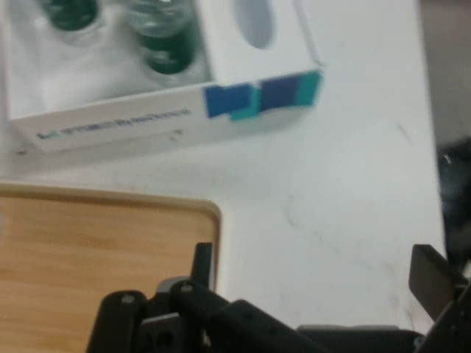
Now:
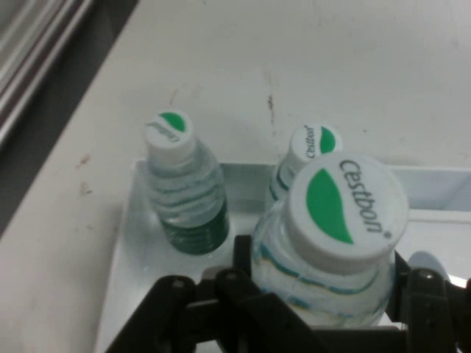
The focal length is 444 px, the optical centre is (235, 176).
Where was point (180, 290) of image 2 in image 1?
on the gripper
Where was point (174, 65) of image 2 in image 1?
out of view
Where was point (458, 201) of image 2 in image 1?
out of view
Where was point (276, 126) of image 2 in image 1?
out of view
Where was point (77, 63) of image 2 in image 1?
out of view
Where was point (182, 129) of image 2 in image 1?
out of view
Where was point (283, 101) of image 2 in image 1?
out of view
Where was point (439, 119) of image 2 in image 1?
out of view
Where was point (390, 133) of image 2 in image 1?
out of view
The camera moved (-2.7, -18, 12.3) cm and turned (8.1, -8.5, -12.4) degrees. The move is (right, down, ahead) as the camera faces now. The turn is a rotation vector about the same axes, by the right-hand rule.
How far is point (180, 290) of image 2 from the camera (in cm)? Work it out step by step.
Match in image 1: it moves with the camera, so can't triangulate
Estimated depth ≈ 12.9 cm
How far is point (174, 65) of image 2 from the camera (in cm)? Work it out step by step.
Match in image 1: out of view, so can't triangulate
Estimated depth ≈ 54.3 cm
